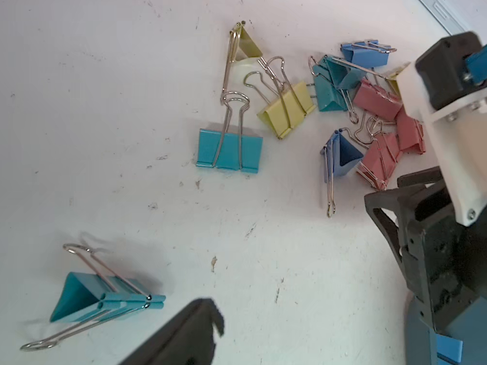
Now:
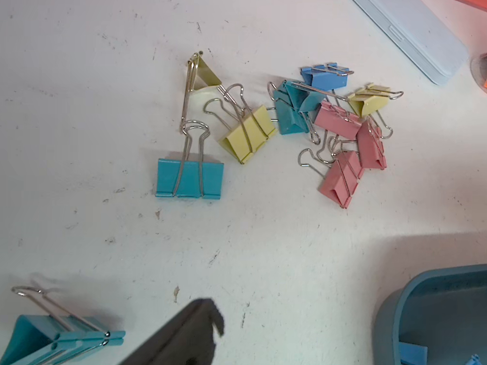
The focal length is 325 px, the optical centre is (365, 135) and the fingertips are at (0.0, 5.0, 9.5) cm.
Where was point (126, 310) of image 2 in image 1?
[166, 275]
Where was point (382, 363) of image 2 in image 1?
[415, 354]
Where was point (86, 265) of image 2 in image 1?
[130, 229]
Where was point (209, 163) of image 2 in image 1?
[248, 136]
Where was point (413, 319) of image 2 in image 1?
[447, 311]
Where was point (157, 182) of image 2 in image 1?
[198, 152]
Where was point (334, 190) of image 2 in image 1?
[371, 172]
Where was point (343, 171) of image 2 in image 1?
[381, 153]
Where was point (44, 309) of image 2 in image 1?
[91, 267]
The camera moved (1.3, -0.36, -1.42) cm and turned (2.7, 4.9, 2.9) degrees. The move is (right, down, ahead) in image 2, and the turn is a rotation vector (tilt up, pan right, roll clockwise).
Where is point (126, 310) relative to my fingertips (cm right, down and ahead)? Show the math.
In image 1: (166, 275)
Lens distortion: small
Corrected for the turn = (166, 275) rotated by (-2.7, -4.9, -2.9) degrees = (129, 314)
Disparity in y = 314 - 310 = 4 px, too small to triangulate
Depth ~ 24.1 cm
Right of the camera ~ -17.8 cm
Down from the camera ~ 12.2 cm
From the fingertips = (right, down, depth) - fingertips = (-17.8, 12.2, 24.1) - (0.0, 5.0, 9.5) = (-17.8, 7.2, 14.6) cm
Would the fingertips close on that exact spot? no
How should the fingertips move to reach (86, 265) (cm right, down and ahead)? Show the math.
In image 1: (130, 229)
Lens distortion: small
Corrected for the turn = (130, 229) rotated by (-2.7, -4.9, -2.9) degrees = (86, 267)
Disparity in y = 267 - 265 = 2 px, too small to triangulate
Depth ~ 24.2 cm
Right of the camera ~ -20.8 cm
Down from the camera ~ 9.1 cm
From the fingertips = (right, down, depth) - fingertips = (-20.8, 9.1, 24.2) - (0.0, 5.0, 9.5) = (-20.8, 4.1, 14.7) cm
Would the fingertips close on that exact spot? no
